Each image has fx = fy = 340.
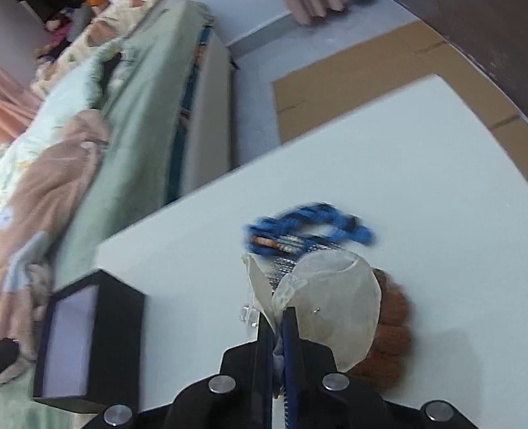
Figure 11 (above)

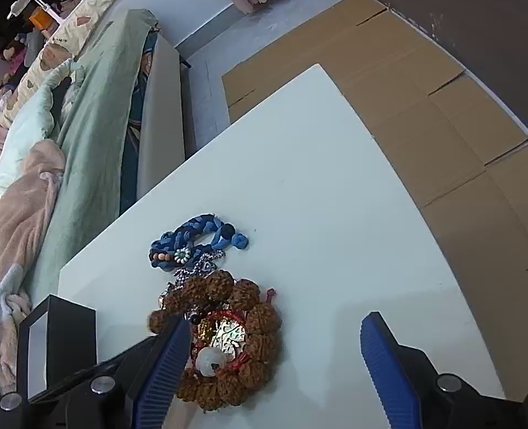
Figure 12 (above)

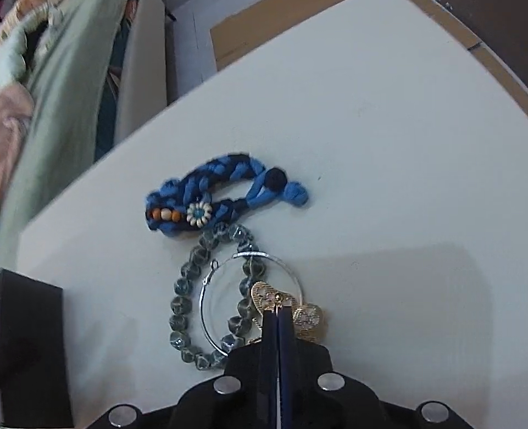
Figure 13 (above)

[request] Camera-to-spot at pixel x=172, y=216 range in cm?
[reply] approx. 17.3cm
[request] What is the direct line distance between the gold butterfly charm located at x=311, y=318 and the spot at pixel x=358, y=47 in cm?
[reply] approx. 15.7cm
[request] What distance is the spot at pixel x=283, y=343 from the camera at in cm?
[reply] approx. 9.9cm
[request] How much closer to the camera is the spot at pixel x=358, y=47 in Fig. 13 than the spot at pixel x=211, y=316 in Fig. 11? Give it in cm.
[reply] 7.6cm
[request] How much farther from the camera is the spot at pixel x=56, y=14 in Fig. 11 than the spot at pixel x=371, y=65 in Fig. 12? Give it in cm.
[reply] 102.2cm
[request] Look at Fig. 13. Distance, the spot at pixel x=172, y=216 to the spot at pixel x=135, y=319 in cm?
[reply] approx. 7.2cm
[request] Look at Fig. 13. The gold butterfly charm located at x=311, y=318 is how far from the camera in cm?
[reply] approx. 13.3cm
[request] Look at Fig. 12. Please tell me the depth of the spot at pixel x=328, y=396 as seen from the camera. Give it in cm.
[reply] approx. 16.4cm
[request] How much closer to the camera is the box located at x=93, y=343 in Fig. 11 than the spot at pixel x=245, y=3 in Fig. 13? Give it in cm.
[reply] 92.5cm
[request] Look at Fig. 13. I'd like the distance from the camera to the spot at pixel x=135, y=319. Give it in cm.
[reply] approx. 19.1cm
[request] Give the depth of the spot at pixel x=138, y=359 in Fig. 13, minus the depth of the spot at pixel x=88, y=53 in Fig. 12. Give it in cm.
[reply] -103.9cm
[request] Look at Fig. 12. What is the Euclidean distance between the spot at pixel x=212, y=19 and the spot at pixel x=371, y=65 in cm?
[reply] approx. 104.7cm
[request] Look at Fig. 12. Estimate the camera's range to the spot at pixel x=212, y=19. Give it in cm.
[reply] approx. 153.9cm
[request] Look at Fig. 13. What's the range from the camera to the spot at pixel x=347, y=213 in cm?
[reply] approx. 14.9cm
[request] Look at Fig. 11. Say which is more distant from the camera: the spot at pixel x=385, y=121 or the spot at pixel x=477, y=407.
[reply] the spot at pixel x=385, y=121
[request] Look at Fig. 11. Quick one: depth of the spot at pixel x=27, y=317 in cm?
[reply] approx. 38.8cm
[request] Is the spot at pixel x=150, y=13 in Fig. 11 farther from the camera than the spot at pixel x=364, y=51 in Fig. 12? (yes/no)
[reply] yes
